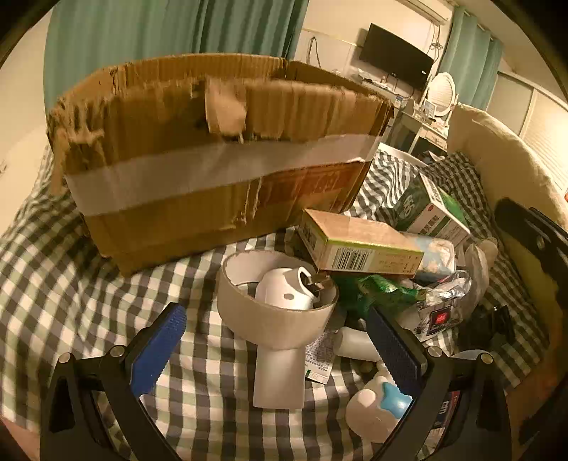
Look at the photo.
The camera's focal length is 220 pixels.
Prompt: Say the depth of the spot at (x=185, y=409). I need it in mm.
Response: approximately 102 mm

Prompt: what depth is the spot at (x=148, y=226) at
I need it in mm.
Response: approximately 126 mm

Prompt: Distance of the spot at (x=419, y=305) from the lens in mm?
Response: approximately 138 mm

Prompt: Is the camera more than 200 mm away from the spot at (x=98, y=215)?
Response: no

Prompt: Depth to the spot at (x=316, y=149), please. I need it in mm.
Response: approximately 149 mm

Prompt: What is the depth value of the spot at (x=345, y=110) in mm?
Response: approximately 129 mm

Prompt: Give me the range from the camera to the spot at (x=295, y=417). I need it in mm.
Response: approximately 112 mm

